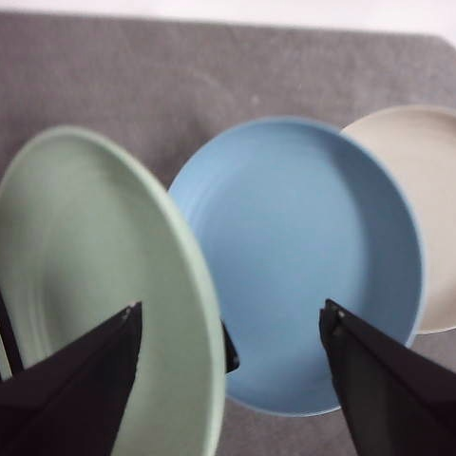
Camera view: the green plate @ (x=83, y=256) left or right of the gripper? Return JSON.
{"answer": "left"}
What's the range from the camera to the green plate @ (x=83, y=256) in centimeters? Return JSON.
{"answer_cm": 24.1}
